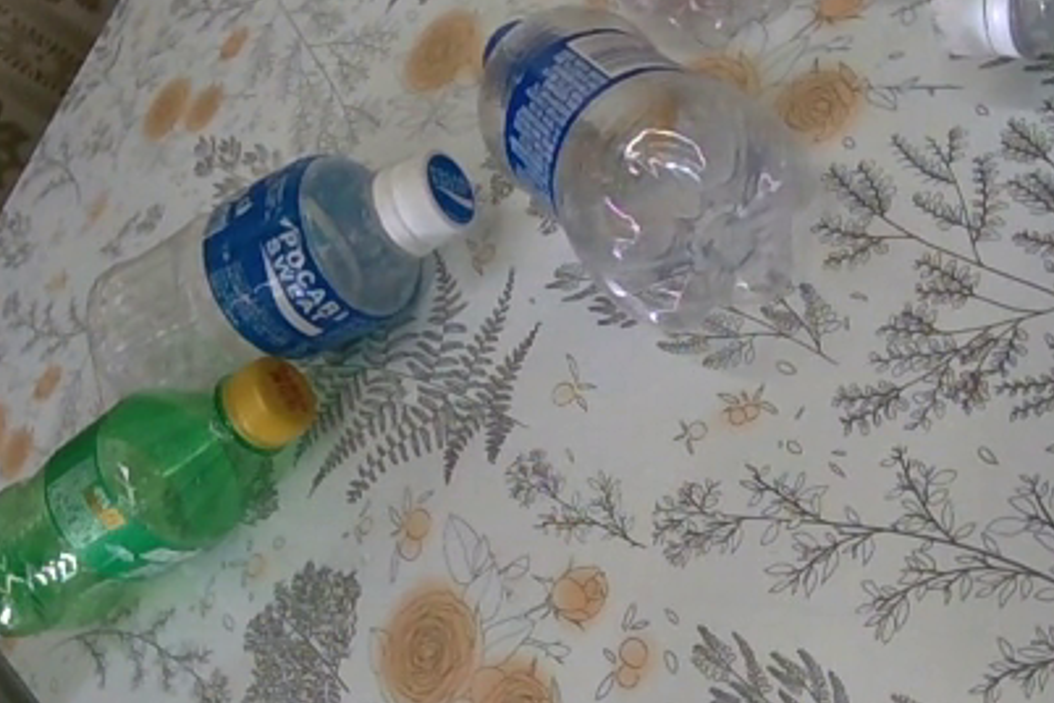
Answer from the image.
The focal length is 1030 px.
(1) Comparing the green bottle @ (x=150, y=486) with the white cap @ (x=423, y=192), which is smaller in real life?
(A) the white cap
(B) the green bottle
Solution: (A)
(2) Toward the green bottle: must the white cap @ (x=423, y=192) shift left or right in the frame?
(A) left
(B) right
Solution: (A)
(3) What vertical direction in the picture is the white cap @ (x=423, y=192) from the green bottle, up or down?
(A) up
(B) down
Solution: (A)
